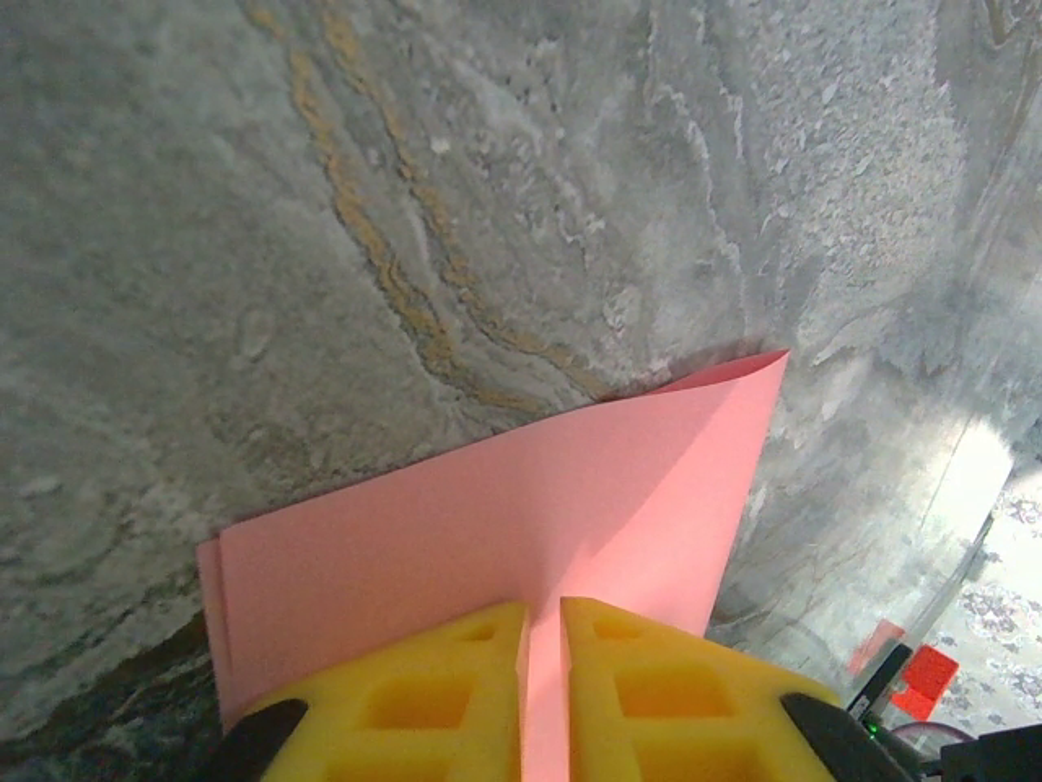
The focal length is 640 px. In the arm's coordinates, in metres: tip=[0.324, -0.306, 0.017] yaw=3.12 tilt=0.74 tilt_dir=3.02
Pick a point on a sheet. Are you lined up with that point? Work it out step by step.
Sheet: at (490, 522)
Where the gripper would land if it went straight down: (526, 622)
Offset right in the image ≈ -0.006 m
Offset up in the image ≈ 0.024 m
Image right, in the arm's axes = (cos(yaw), sin(yaw)) = (cos(3.12), sin(3.12)) = (-1.000, 0.022)
Image up, in the arm's axes = (-sin(yaw), cos(yaw)) = (-0.022, -1.000)
Move = offset right × image right + offset up × image up = -0.006 × (-1.000, 0.022) + 0.024 × (-0.022, -1.000) = (0.005, -0.024) m
Goal = tip + move = (0.324, -0.306) + (0.005, -0.024) = (0.329, -0.330) m
Length of the move = √(0.005² + (-0.024)²) = 0.025 m
Lined up (within 0.02 m)? 0.025 ≥ 0.02, so no
